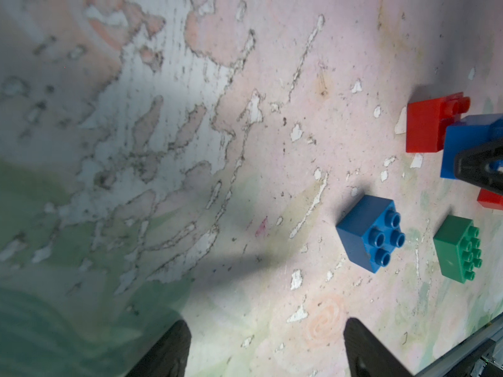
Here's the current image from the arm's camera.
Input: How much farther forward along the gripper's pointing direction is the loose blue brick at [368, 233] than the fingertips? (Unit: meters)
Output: Roughly 0.037 m.
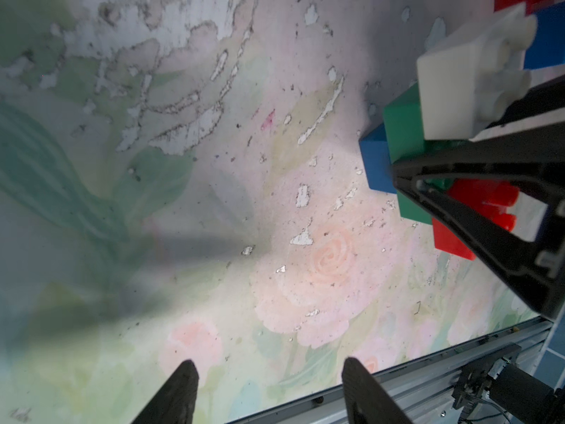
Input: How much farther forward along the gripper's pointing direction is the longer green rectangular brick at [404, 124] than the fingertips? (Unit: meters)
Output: Roughly 0.059 m.
